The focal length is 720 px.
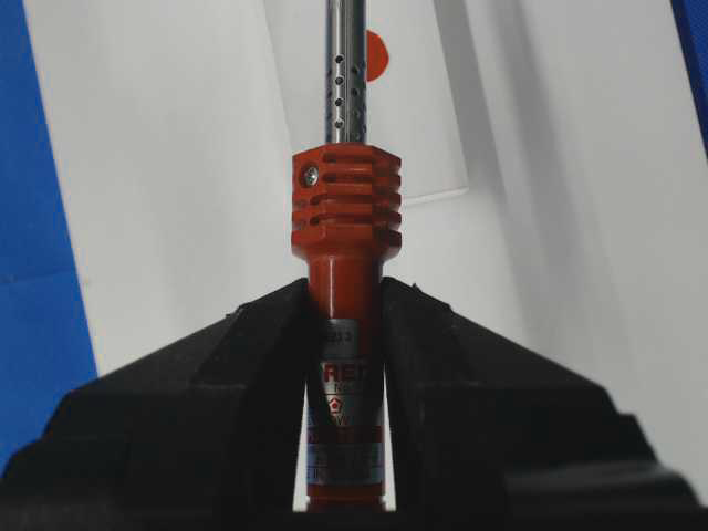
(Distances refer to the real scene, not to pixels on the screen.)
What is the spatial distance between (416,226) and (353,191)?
0.10 metres

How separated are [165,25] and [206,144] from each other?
4.6 centimetres

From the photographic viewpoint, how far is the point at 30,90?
26.3 cm

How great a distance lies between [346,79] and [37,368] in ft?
0.56

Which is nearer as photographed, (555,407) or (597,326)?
(555,407)

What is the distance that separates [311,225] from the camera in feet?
0.50

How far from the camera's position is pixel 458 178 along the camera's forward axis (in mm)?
231

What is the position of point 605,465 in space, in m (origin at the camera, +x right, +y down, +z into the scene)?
(0.026, 0.019, 0.072)

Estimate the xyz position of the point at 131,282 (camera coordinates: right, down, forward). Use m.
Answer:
(-0.077, 0.002, 0.253)

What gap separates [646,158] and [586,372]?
0.248ft

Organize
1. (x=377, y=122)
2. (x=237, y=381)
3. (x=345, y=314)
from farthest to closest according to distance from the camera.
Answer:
(x=377, y=122) → (x=345, y=314) → (x=237, y=381)

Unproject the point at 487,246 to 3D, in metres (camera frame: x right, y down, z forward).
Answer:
(0.047, -0.010, 0.246)

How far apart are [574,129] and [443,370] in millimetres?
178

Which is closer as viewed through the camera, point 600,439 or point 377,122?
point 600,439

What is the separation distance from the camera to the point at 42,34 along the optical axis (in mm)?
260

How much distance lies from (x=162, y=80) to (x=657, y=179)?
0.18 metres

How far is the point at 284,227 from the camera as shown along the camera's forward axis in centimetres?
25.0

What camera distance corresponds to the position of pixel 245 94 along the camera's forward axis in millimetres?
253

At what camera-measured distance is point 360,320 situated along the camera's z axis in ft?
0.49

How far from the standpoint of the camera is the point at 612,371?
0.24 meters

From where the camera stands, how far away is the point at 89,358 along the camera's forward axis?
25.8cm

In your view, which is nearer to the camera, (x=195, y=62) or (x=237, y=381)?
(x=237, y=381)

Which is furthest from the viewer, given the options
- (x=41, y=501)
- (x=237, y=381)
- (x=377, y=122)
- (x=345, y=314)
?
(x=377, y=122)
